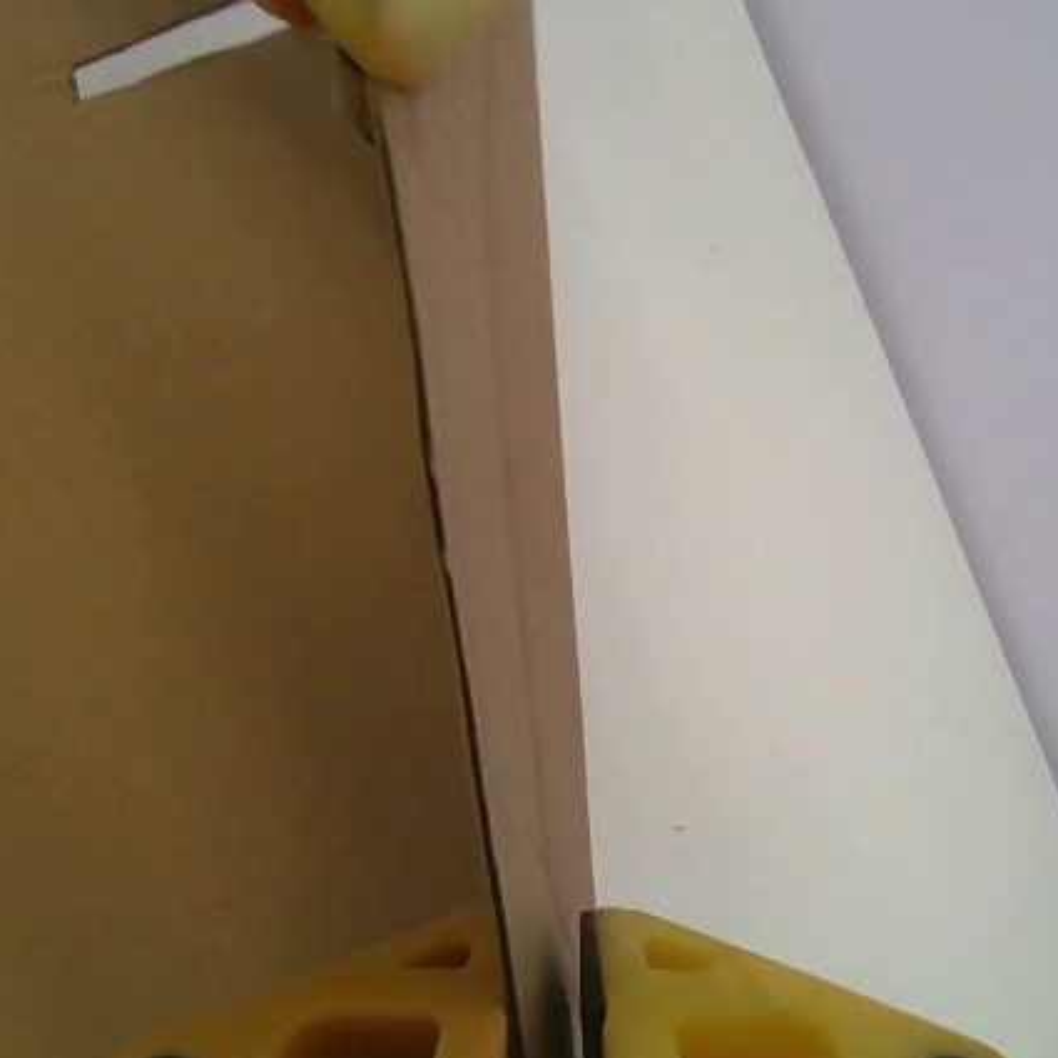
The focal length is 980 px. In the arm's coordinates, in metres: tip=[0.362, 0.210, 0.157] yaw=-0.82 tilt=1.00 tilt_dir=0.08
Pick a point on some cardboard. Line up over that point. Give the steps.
Cardboard: at (33, 782)
Where the gripper would land: (77, 914)
Error right in the image ~ -0.016 m
Error up in the image ~ 0.024 m
Image right, in the arm's axes = (cos(yaw), sin(yaw)) = (cos(-0.82), sin(-0.82)) = (0.682, -0.731)
Image up, in the arm's axes = (-sin(yaw), cos(yaw)) = (0.731, 0.682)
Move = error right * image right + error up * image up = -0.016 * (0.682, -0.731) + 0.024 * (0.731, 0.682) = (0.007, 0.028) m
Goal = tip + move = (0.362, 0.210) + (0.007, 0.028) = (0.369, 0.238) m
Distance to move = sqrt(0.007**2 + 0.028**2) = 0.029 m
Lined up before moving (within 0.02 m)? 0.029 >= 0.02, so no
